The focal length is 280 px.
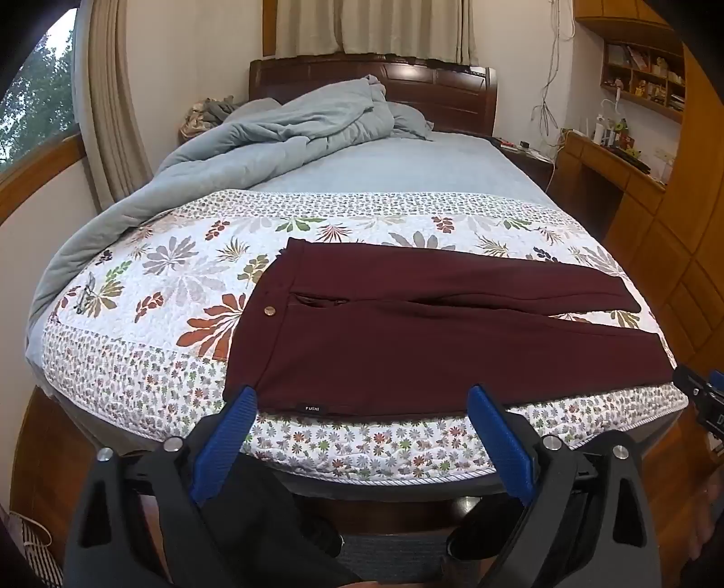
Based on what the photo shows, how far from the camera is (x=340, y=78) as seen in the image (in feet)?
4.668

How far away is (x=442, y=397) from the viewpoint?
33.5cm

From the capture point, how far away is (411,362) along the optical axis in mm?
370

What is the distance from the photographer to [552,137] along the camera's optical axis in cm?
156.6

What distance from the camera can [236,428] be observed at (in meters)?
0.088

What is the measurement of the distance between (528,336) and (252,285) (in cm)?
49.2

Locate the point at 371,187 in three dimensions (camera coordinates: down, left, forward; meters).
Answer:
(-0.400, -0.035, 0.861)

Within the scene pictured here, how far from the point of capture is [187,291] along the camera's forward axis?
0.465m

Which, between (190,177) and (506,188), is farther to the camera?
(506,188)

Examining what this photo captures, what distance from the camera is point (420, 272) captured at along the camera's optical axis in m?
0.494

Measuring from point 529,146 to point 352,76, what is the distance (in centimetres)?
142.4

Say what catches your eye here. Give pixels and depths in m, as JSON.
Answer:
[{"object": "small round button", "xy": [269, 310], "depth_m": 0.429}, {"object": "rumpled grey-blue duvet", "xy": [254, 149], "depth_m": 0.920}, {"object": "little label", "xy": [312, 408], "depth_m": 0.314}]

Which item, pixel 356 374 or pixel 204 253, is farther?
pixel 204 253

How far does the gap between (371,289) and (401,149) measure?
3.279 ft

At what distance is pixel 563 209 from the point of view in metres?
1.757

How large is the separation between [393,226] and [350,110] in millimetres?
874

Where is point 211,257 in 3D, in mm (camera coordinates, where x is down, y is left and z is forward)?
(-114, 338, 558)

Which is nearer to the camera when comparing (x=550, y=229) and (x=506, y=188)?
(x=550, y=229)
